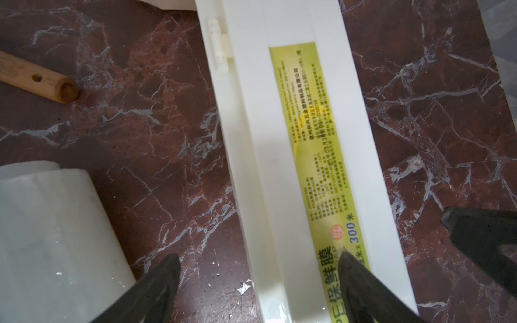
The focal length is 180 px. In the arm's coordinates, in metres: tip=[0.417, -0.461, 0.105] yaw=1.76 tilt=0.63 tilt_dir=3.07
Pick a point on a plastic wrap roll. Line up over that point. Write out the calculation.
Plastic wrap roll: pixel (65, 271)
Spot straight below the gripper: (256, 259)
Gap right in the picture ≈ -0.112 m
Gap up in the picture ≈ -0.010 m
Picture right, in the arm's axes = (cos(yaw), sin(yaw)) = (cos(1.76), sin(1.76)) = (-0.188, 0.982)
Picture up, in the arm's axes = (-sin(yaw), cos(yaw)) = (-0.982, -0.188)
Move = gap right * picture right + gap up * picture up = -0.112 * (-0.188, 0.982) + (-0.010) * (-0.982, -0.188) = (0.031, -0.108) m
Target = tip + move = (0.417, -0.461) + (0.031, -0.108) = (0.448, -0.569) m
Length of the move = sqrt(0.031^2 + (-0.108)^2) = 0.112 m
Lined up before the move (within 0.02 m)? 0.112 >= 0.02, so no
